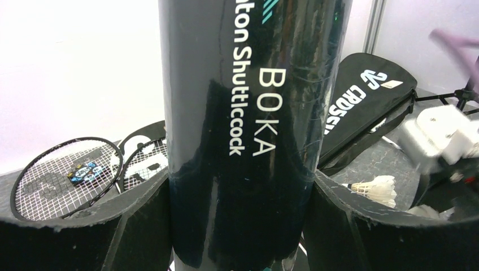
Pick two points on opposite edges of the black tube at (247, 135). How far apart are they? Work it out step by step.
Actual span ≈ 5.7 cm
Edge pixels: (167, 135), (321, 135)
Span in pixels = 321 - 167 = 154 px
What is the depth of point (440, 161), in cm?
17.7
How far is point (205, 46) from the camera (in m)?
0.070
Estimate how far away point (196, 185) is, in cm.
8.8
